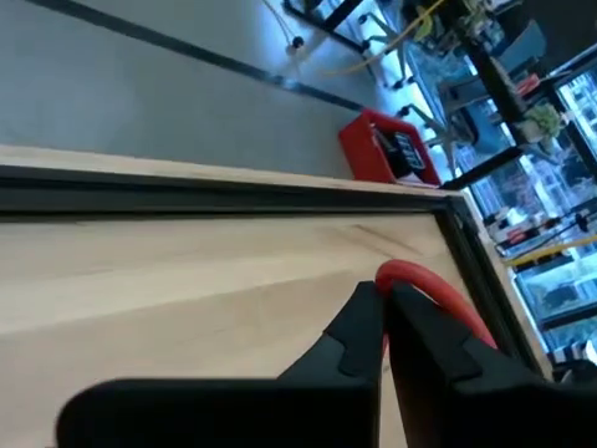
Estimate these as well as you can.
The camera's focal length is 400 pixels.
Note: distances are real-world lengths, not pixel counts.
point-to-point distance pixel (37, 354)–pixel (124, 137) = 4ft
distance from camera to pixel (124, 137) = 4ft
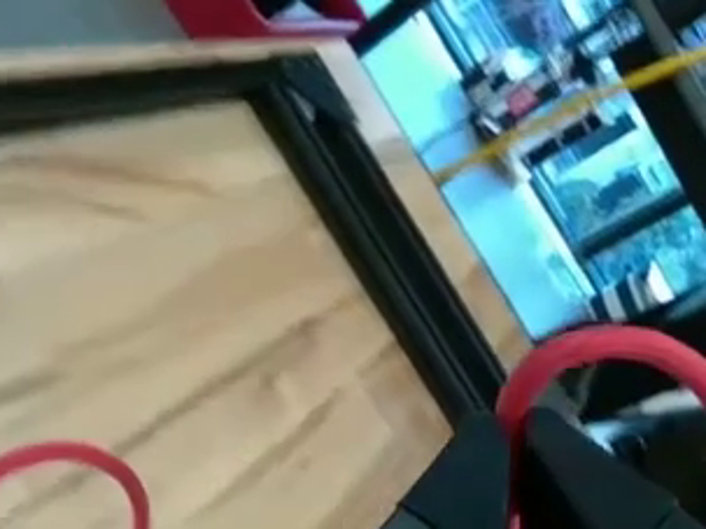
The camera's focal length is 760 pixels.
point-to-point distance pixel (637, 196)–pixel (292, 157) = 9ft
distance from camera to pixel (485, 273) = 2ft
